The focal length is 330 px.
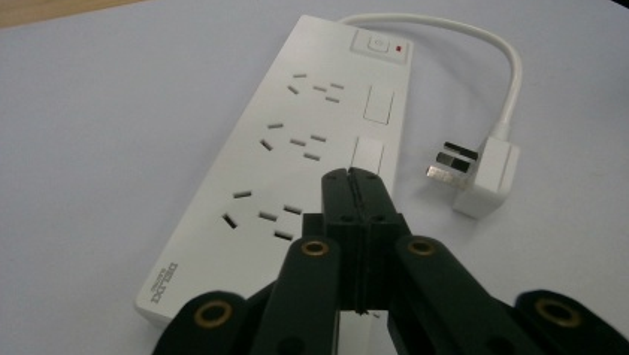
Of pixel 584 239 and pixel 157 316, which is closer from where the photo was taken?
pixel 157 316

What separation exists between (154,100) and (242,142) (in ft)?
0.28

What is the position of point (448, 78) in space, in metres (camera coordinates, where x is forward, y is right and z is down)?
(0.248, 0.103, -0.076)

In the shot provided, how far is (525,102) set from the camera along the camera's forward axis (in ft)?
0.79

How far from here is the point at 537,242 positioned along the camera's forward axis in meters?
0.17

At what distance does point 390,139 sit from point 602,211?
137 mm

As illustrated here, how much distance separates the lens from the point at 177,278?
120mm

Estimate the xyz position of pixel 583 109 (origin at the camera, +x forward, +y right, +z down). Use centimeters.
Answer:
(24.3, 20.4, -5.1)

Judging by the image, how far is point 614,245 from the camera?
0.18 metres

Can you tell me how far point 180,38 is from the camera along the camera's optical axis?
0.796ft

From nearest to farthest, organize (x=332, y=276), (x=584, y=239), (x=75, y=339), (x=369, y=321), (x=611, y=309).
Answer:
(x=332, y=276) → (x=369, y=321) → (x=75, y=339) → (x=611, y=309) → (x=584, y=239)

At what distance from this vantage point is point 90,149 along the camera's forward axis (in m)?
0.18

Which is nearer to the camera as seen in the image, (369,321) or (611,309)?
(369,321)

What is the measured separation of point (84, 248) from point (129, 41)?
0.530 ft

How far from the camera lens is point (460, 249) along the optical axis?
16.6cm

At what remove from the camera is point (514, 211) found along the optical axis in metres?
0.18

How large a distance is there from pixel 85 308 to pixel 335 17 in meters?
0.27

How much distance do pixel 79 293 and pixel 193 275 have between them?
5.7cm

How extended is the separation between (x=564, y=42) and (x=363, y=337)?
34.4cm

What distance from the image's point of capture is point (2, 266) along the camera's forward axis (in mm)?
139

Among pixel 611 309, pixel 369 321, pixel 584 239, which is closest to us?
pixel 369 321

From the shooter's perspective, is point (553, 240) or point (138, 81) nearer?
point (553, 240)

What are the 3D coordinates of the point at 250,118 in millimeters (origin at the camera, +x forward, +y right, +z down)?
(169, -33, -31)
